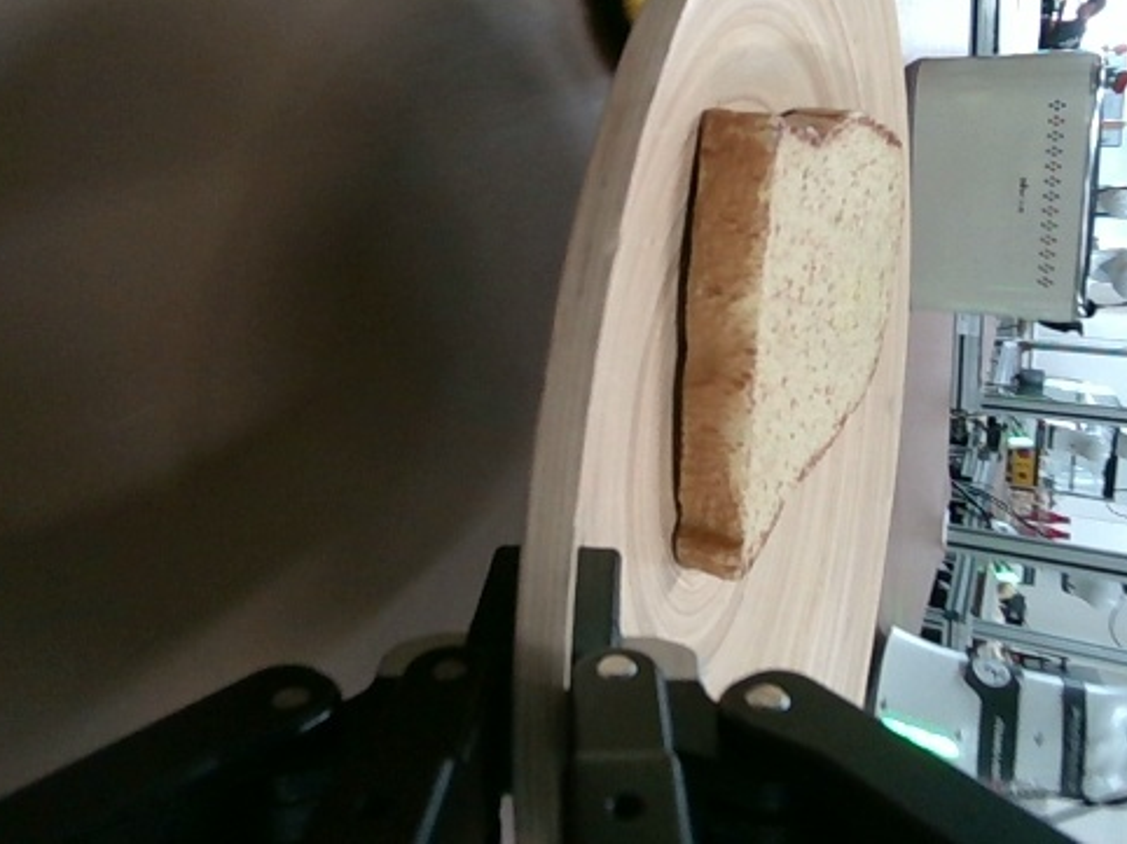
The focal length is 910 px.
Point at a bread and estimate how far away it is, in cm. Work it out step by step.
Position in the image: (793, 333)
Opposite edges: (760, 553), (809, 110)
Apparent span = √((809 - 760)² + (553 - 110)²) = 446 px
Physical span ≈ 11.2 cm
Distance = focal length · physical span / apparent span = 910 · 11.2 / 446 = 22.9 cm
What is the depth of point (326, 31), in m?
0.207
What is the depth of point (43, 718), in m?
0.157
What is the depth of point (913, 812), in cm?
9.0
